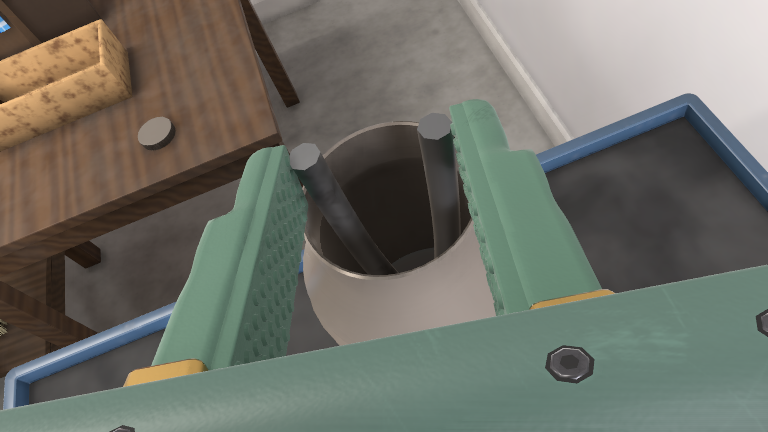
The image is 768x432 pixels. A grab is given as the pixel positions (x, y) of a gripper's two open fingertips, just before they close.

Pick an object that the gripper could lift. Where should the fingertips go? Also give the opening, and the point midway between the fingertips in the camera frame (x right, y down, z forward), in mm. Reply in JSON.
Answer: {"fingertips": [[138, 150], [178, 120]], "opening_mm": 84, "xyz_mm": [-388, -138, 991]}

